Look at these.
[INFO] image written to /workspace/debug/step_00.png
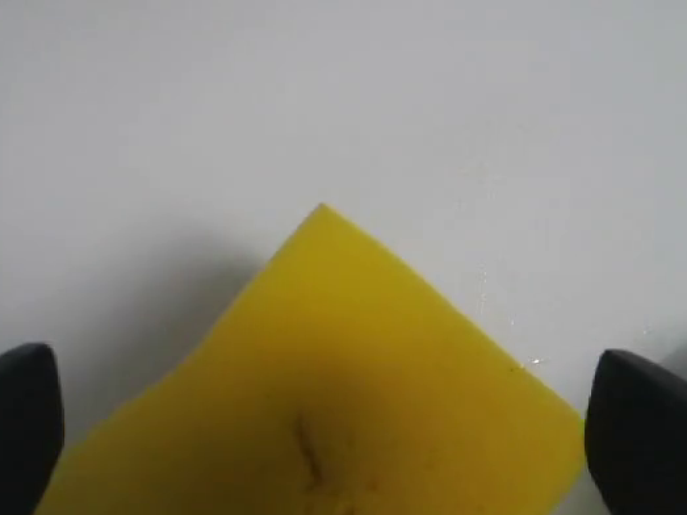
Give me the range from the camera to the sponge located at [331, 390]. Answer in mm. 164 mm from the camera.
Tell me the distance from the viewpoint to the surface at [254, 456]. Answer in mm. Estimated at 155 mm.
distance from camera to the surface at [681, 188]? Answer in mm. Somewhere near 298 mm.
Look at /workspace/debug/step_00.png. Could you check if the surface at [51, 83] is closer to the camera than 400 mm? Yes.
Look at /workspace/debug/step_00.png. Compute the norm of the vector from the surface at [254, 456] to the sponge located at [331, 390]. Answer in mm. Estimated: 25 mm.
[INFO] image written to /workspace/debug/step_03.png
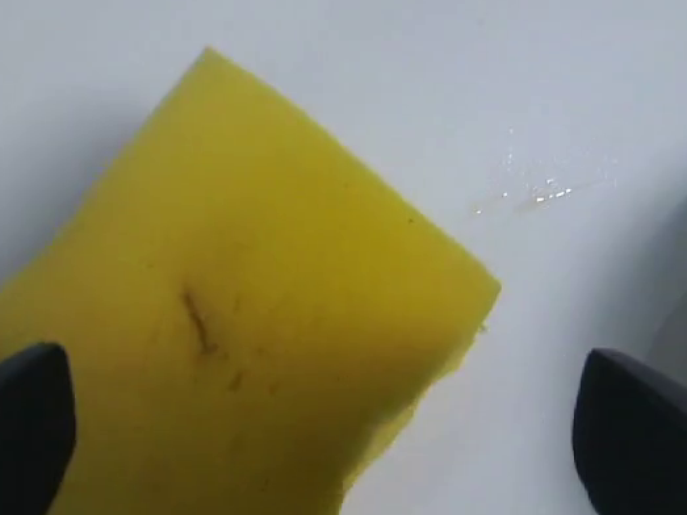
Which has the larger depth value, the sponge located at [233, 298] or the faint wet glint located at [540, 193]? I think the faint wet glint.
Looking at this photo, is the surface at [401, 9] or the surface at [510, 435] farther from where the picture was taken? Farther: the surface at [401, 9]
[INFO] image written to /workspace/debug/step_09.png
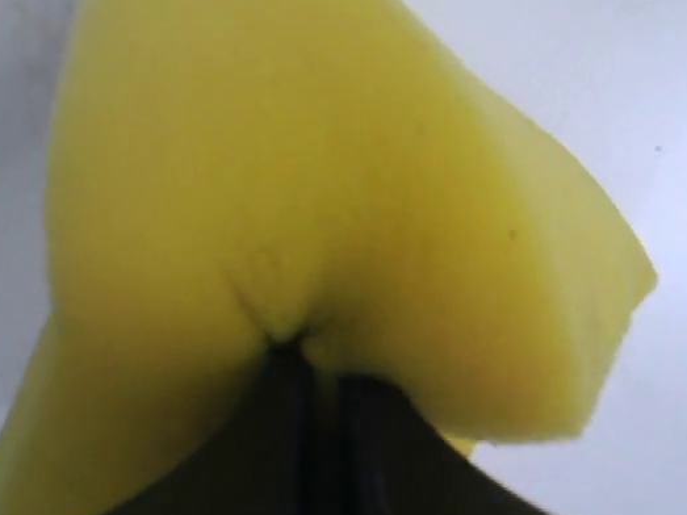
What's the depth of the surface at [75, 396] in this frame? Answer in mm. I'd estimate 121 mm.
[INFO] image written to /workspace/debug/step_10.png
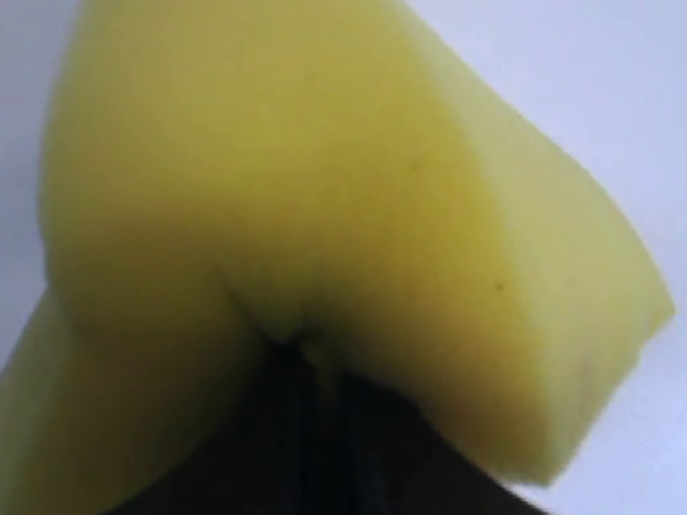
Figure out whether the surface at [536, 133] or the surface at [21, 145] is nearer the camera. That would be the surface at [536, 133].
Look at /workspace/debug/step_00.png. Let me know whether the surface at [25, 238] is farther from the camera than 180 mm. Yes.
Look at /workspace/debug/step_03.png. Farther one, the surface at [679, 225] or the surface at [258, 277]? the surface at [679, 225]
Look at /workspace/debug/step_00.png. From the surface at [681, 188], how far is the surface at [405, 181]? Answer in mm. The distance is about 125 mm.
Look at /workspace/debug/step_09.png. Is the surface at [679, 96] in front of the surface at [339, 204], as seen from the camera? No.
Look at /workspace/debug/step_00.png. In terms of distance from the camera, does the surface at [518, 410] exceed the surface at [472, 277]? No.
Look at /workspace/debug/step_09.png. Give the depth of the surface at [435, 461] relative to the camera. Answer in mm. The camera is 78 mm from the surface at [435, 461].
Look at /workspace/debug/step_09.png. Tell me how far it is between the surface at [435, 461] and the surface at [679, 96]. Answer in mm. I'd say 116 mm.
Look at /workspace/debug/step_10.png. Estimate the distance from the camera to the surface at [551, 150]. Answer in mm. Depth: 124 mm.
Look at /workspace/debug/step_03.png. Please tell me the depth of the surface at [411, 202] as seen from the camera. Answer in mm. 231 mm, roughly.
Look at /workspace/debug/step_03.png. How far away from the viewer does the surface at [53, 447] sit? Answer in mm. 112 mm.
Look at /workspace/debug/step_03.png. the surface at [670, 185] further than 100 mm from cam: Yes.
